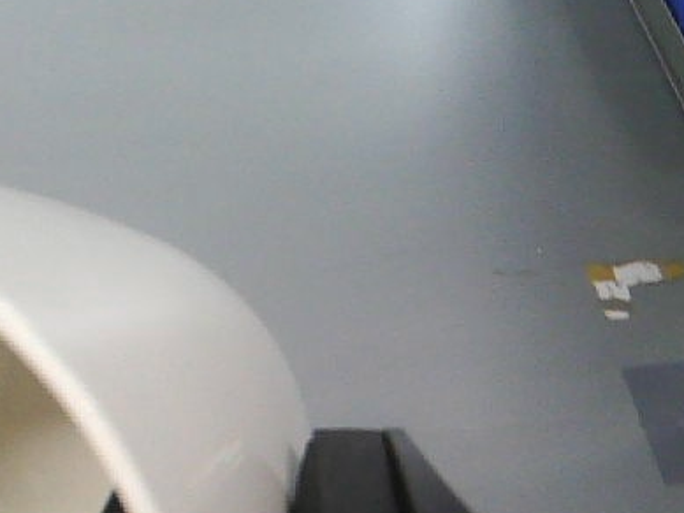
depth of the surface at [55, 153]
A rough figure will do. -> The camera is 129 centimetres from the surface at [55, 153].
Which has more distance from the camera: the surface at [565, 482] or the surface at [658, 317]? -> I think the surface at [658, 317].
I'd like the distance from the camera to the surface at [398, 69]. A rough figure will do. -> 137 centimetres or so.
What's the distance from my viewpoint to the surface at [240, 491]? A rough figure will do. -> About 9 centimetres.
